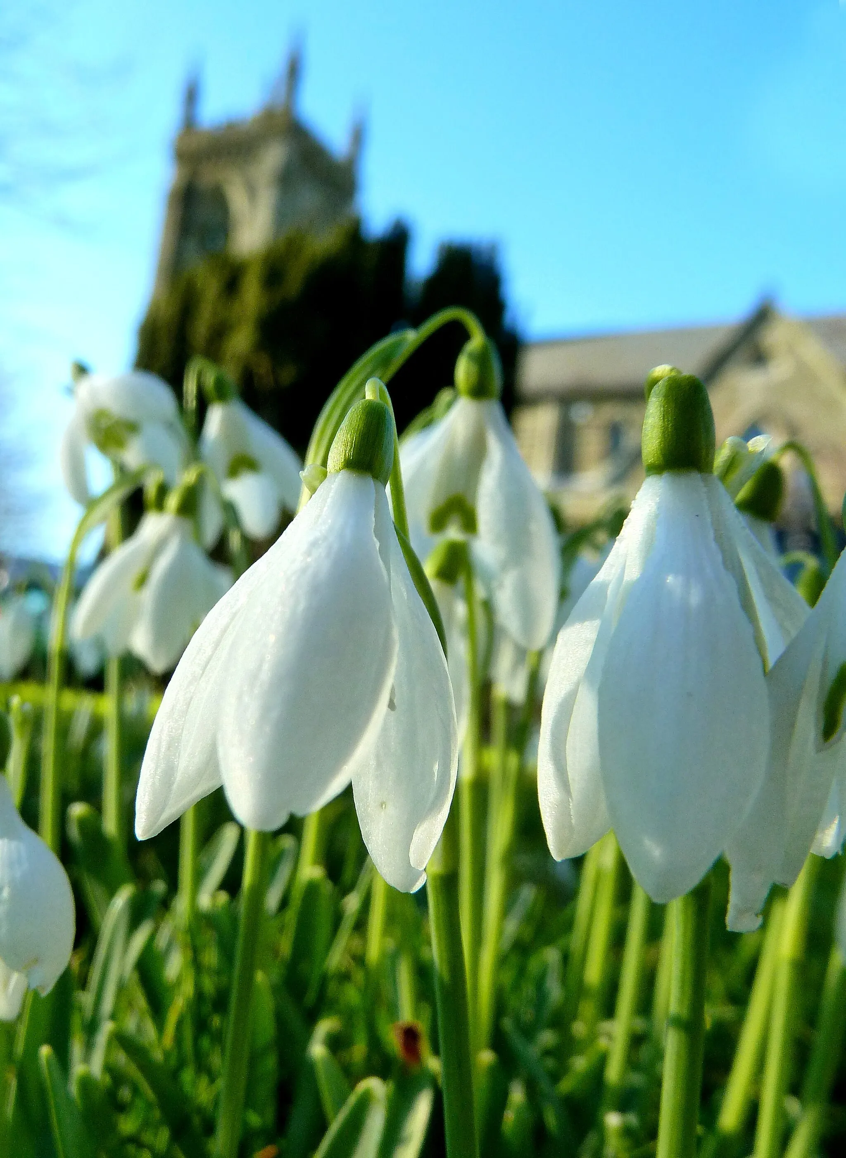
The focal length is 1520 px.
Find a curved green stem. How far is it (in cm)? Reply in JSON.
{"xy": [59, 658], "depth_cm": 16.3}
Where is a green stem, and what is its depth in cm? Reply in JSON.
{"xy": [472, 803], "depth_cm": 14.3}
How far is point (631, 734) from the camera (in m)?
0.092
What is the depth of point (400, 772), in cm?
9.9
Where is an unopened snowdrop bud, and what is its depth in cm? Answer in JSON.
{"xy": [668, 666], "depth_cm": 9.2}
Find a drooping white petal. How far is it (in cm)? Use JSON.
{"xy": [682, 704], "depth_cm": 9.1}
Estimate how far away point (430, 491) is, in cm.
14.7
